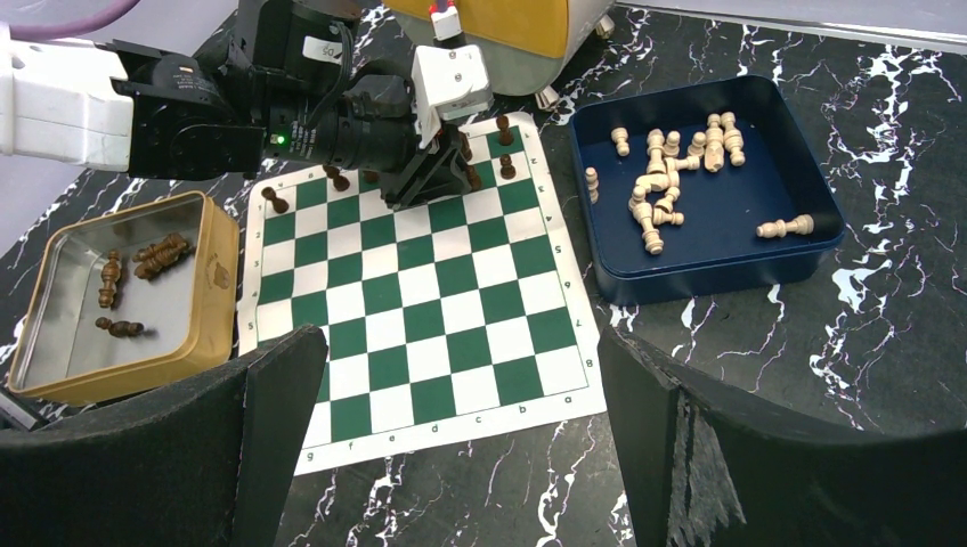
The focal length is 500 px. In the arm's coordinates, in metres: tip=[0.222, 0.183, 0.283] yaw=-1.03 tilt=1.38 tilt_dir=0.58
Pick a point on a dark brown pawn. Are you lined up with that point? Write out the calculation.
Dark brown pawn: pixel (509, 171)
Going straight down, the gripper lands at: (544, 466)
Offset right in the picture: about -0.015 m
Offset up in the picture: about 0.282 m
Picture right, in the arm's axes = (cos(yaw), sin(yaw)) = (cos(-1.03), sin(-1.03)) = (0.515, -0.857)
Picture up, in the arm's axes = (-sin(yaw), cos(yaw)) = (0.857, 0.515)
Move = offset right * picture right + offset up * picture up = -0.015 * (0.515, -0.857) + 0.282 * (0.857, 0.515) = (0.234, 0.158) m
Target = tip + move = (0.222, 0.183) + (0.234, 0.158) = (0.456, 0.341) m
Distance to move = sqrt(0.234^2 + 0.158^2) = 0.282 m
Lined up (within 0.02 m)? 0.282 >= 0.02, so no
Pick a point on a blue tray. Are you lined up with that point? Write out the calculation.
Blue tray: pixel (713, 261)
Going straight down, the gripper lands at: (544, 466)
Offset right in the picture: about 0.142 m
Offset up in the picture: about 0.133 m
Picture right, in the arm's axes = (cos(yaw), sin(yaw)) = (cos(-1.03), sin(-1.03)) = (0.515, -0.857)
Picture up, in the arm's axes = (-sin(yaw), cos(yaw)) = (0.857, 0.515)
Move = offset right * picture right + offset up * picture up = 0.142 * (0.515, -0.857) + 0.133 * (0.857, 0.515) = (0.187, -0.053) m
Target = tip + move = (0.222, 0.183) + (0.187, -0.053) = (0.409, 0.130) m
Distance to move = sqrt(0.187^2 + (-0.053)^2) = 0.194 m
Lined up (within 0.02 m)? 0.194 >= 0.02, so no
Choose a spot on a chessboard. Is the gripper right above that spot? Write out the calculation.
Chessboard: pixel (438, 285)
Going straight down, the gripper lands at: (544, 466)
Offset right in the picture: about -0.088 m
Offset up in the picture: about 0.165 m
Picture right, in the arm's axes = (cos(yaw), sin(yaw)) = (cos(-1.03), sin(-1.03)) = (0.515, -0.857)
Picture up, in the arm's axes = (-sin(yaw), cos(yaw)) = (0.857, 0.515)
Move = offset right * picture right + offset up * picture up = -0.088 * (0.515, -0.857) + 0.165 * (0.857, 0.515) = (0.096, 0.160) m
Target = tip + move = (0.222, 0.183) + (0.096, 0.160) = (0.318, 0.343) m
Distance to move = sqrt(0.096^2 + 0.160^2) = 0.187 m
Lined up (within 0.02 m)? 0.187 >= 0.02, so no
